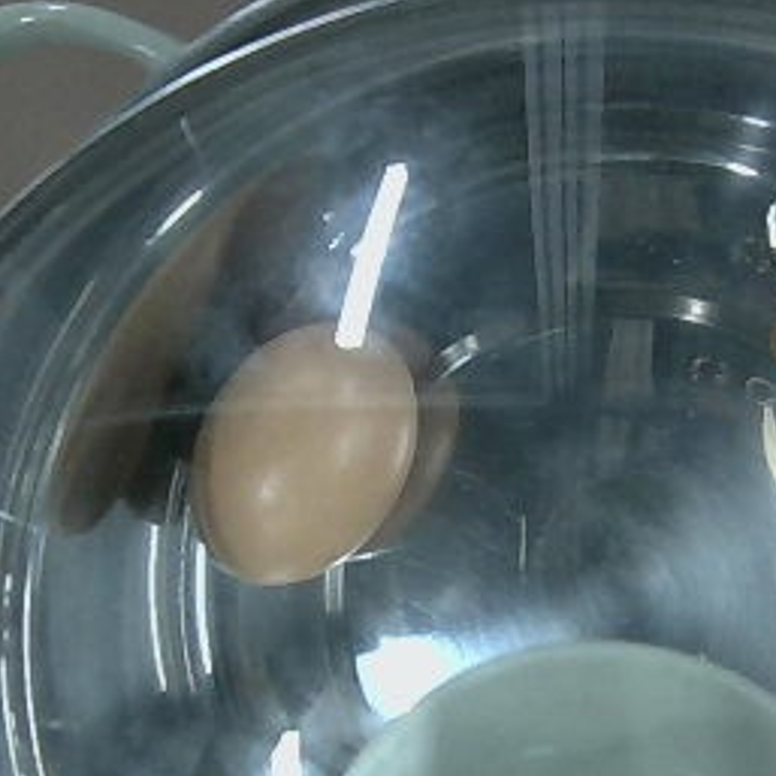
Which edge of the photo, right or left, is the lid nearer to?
Right.

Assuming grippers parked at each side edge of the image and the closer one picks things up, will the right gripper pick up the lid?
Yes.

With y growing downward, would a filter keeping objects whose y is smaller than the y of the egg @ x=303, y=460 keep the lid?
Yes.

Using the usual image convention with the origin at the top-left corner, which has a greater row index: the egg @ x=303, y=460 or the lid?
The egg.

